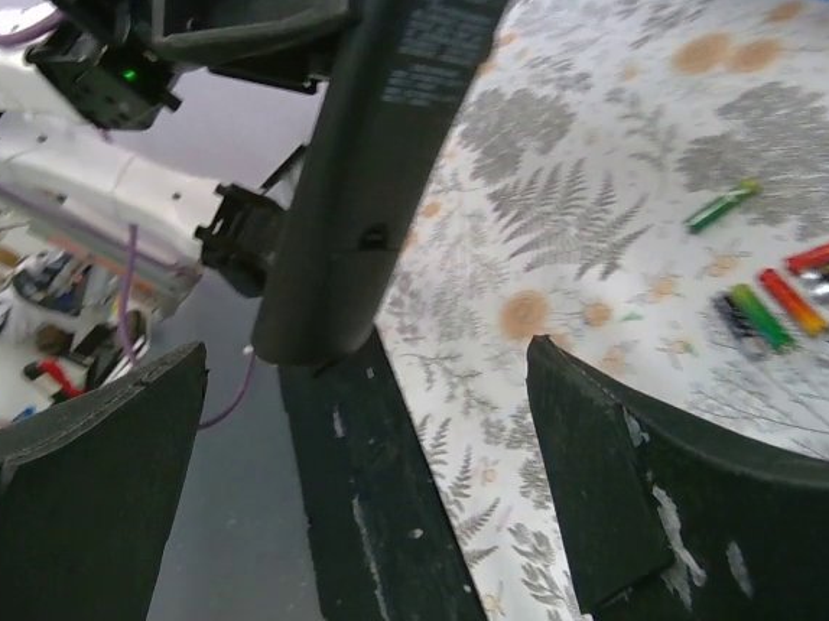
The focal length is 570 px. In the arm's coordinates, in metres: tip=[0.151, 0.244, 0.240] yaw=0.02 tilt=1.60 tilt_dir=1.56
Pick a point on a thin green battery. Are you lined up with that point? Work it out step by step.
Thin green battery: pixel (748, 188)
Spot straight below the gripper: (675, 556)
Gap right in the image ≈ 0.112 m
Gap up in the image ≈ 0.181 m
Image right, in the arm's axes = (cos(yaw), sin(yaw)) = (cos(0.02), sin(0.02)) = (1.000, 0.020)
Image up, in the arm's axes = (-sin(yaw), cos(yaw)) = (-0.020, 1.000)
Move = gap right * image right + gap up * image up = 0.112 * (1.000, 0.020) + 0.181 * (-0.020, 1.000) = (0.108, 0.183) m
New position = tip + move = (0.151, 0.244) + (0.108, 0.183) = (0.259, 0.427) m
Length of the move = sqrt(0.108^2 + 0.183^2) = 0.212 m
Lined up (within 0.02 m)? 0.212 >= 0.02, so no
